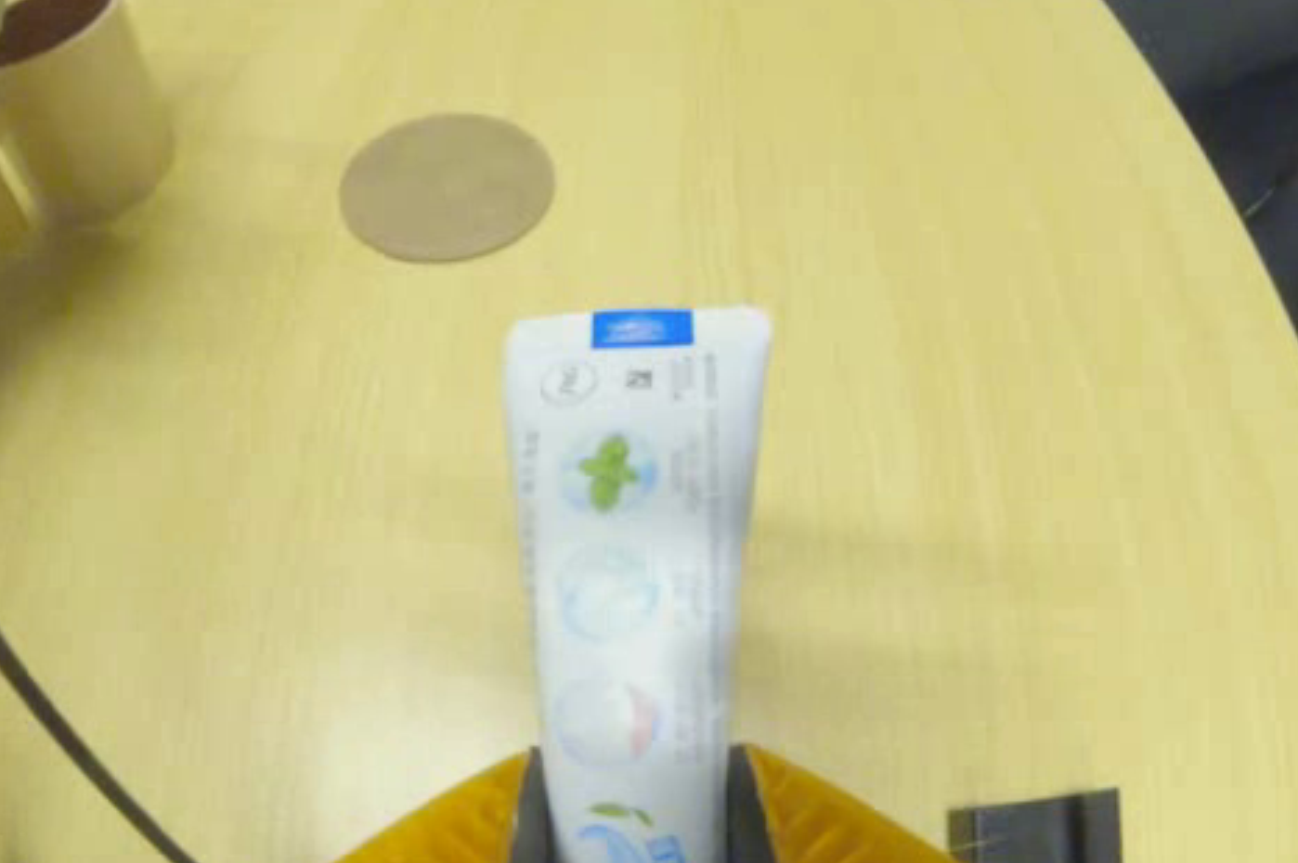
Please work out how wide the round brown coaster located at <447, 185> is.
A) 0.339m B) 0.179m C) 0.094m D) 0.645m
C)
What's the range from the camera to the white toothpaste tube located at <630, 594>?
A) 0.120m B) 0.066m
A)
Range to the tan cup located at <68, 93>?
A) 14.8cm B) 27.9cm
B)
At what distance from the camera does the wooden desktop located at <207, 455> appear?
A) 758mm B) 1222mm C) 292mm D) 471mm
C)
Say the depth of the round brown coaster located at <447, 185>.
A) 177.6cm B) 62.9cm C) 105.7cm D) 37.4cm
D)
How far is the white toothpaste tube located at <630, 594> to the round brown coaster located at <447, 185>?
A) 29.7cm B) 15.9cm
A)
